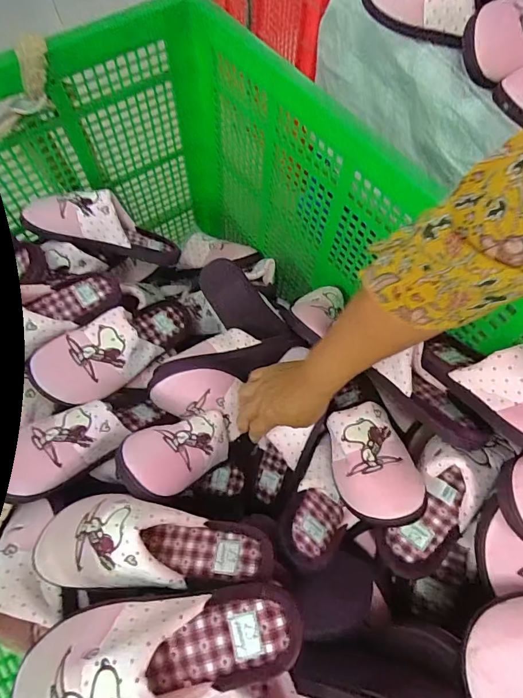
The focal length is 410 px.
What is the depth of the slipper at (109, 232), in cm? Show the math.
Edges: (28, 204), (180, 254)
Actual span across the line of sight ~ 26.5 cm
Span in pixels = sqrt((180 - 28)**2 + (254 - 204)**2) = 160 px
Distance from the camera = focal length * actual span / span in pixels = 410 * 26.5 / 160 = 67.9 cm
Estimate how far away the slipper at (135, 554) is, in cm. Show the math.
Edges: (34, 547), (273, 551)
Actual span across the line of sight ~ 24.6 cm
Span in pixels = sqrt((273 - 34)**2 + (551 - 547)**2) = 239 px
Distance from the camera = focal length * actual span / span in pixels = 410 * 24.6 / 239 = 42.2 cm
